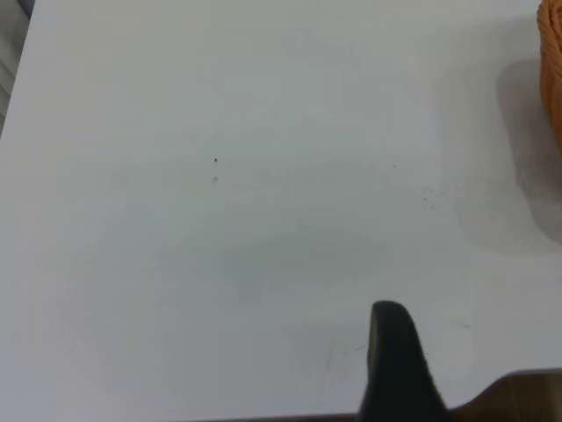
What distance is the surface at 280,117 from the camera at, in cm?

It's 52.2 cm away.

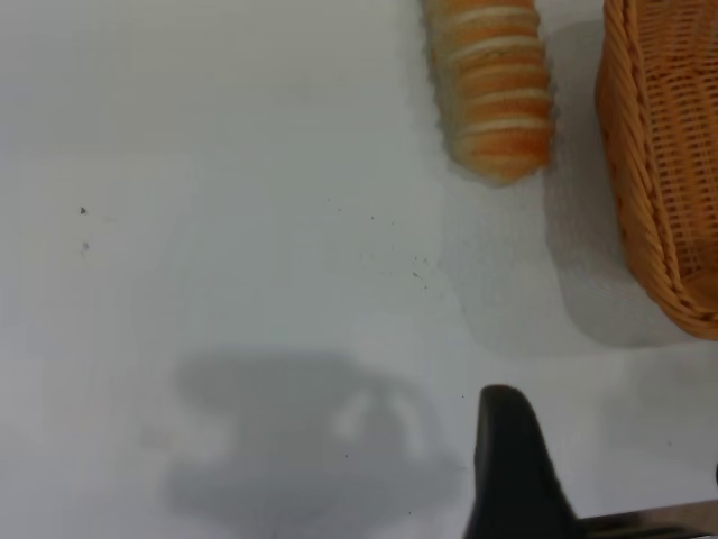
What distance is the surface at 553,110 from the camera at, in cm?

It's 43.2 cm away.

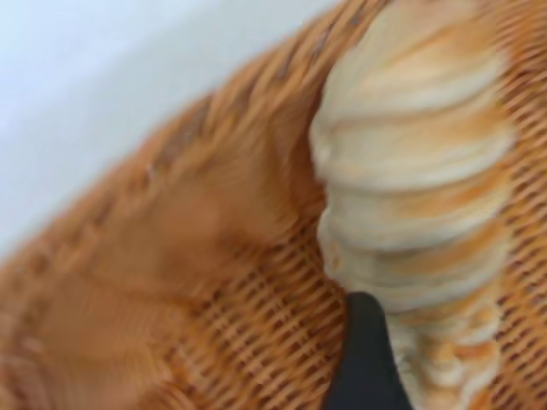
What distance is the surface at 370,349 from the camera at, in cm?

It's 9.8 cm away.

